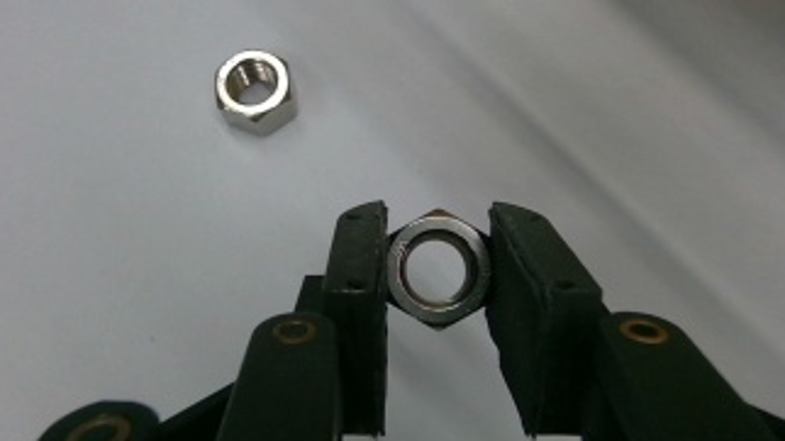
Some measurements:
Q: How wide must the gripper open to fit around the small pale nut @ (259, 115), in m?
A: 0.021
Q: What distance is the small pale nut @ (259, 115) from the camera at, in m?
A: 0.146
